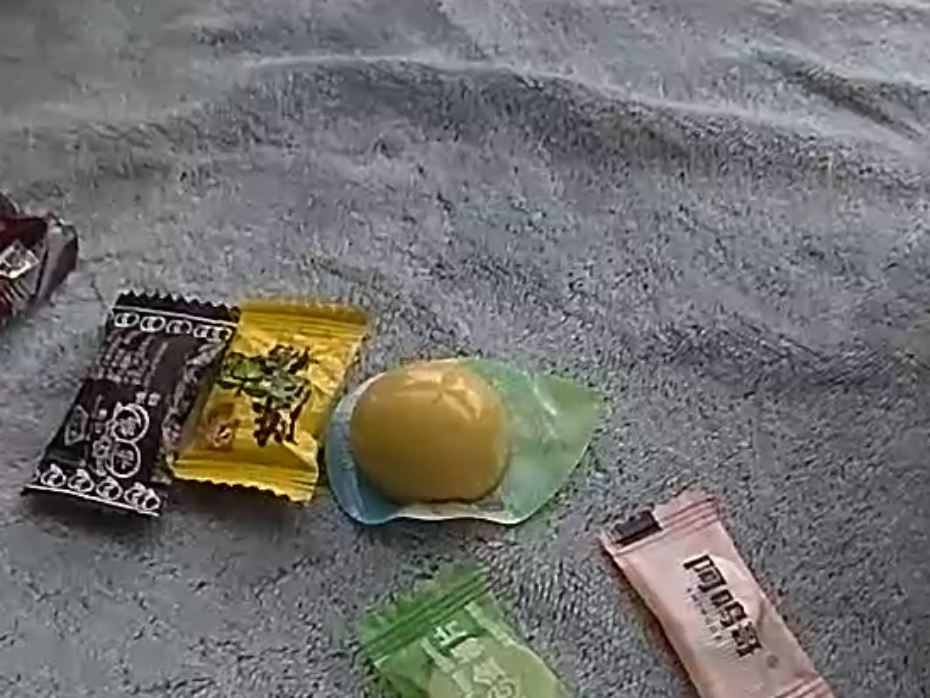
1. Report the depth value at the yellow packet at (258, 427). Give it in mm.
The depth is 183 mm.
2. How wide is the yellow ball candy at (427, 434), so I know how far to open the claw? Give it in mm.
Something like 28 mm.
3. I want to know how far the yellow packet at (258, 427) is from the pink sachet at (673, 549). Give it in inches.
Just about 3.0 in.
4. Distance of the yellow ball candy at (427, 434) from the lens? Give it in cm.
Looks like 17.8 cm.
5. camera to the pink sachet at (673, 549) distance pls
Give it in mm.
About 180 mm from the camera.
